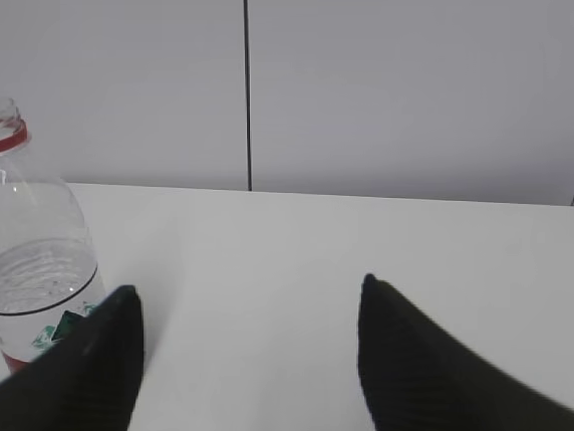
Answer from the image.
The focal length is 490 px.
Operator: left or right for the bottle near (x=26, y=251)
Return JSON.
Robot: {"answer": "left"}
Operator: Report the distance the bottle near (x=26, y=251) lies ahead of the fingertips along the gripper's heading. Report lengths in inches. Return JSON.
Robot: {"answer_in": 4.6}
